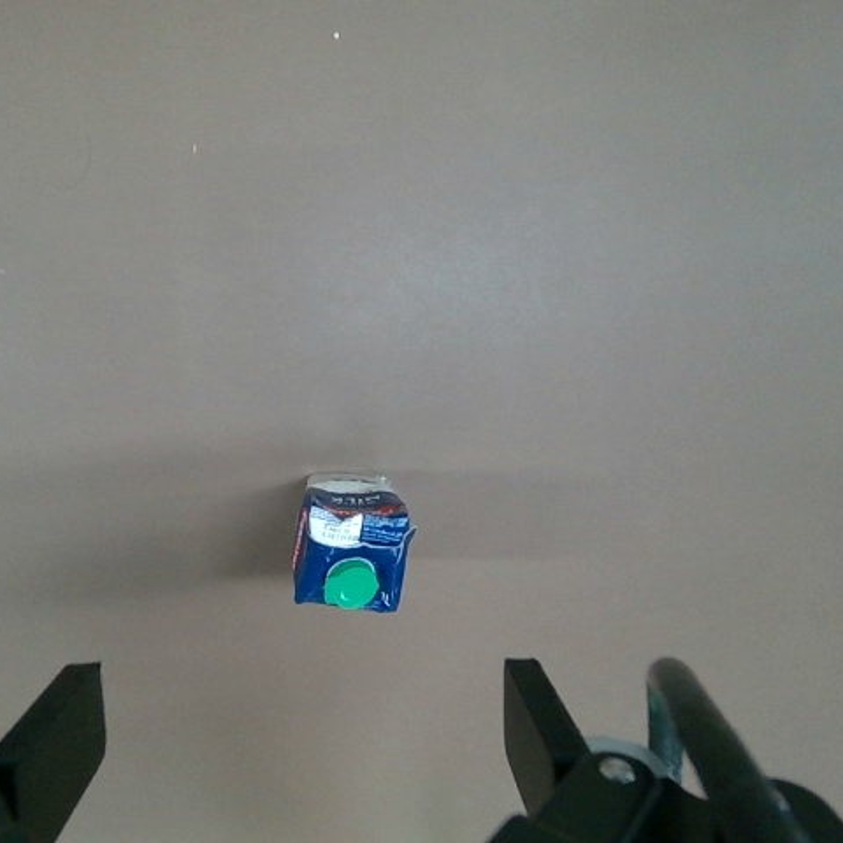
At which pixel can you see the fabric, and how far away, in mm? fabric not visible
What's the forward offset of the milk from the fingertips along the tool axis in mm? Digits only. 257
